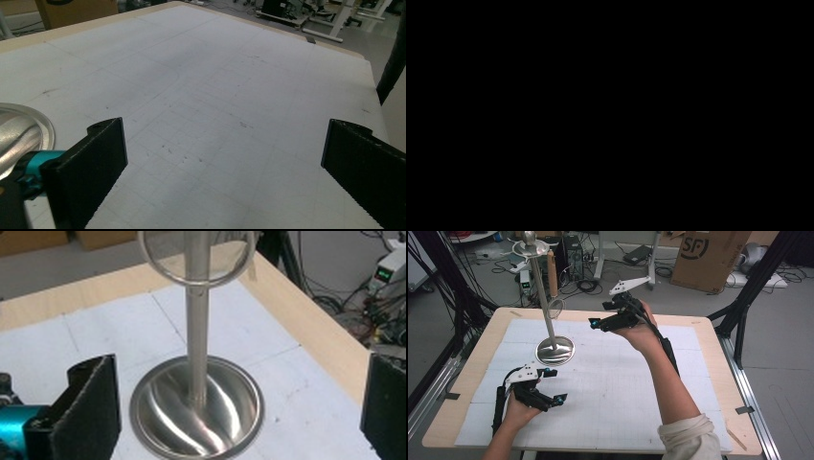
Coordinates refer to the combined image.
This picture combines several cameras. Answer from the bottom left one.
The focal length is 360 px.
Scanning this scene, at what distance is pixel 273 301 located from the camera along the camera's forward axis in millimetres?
556

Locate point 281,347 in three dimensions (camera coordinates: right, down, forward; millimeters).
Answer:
(100, 3, 462)

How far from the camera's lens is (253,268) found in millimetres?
624

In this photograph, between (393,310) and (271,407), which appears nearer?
(271,407)

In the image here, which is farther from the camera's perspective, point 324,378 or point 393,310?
point 393,310

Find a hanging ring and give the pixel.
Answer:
(196, 233)

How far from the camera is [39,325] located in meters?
0.492

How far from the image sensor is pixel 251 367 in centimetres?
43.8

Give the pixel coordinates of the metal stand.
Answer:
[196,352]

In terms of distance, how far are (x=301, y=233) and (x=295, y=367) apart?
5.623 feet

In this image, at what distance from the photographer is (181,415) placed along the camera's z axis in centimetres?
38.3

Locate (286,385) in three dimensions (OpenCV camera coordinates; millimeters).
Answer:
(97, 47, 418)

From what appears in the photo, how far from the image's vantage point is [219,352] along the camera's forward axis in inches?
17.99

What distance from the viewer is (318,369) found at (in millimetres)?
436

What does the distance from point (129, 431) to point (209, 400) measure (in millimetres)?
92

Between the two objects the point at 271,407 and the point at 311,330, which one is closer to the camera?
the point at 271,407

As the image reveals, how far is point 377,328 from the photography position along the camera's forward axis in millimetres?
1407

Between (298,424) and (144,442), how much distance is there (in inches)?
6.35

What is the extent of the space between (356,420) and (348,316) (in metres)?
1.176
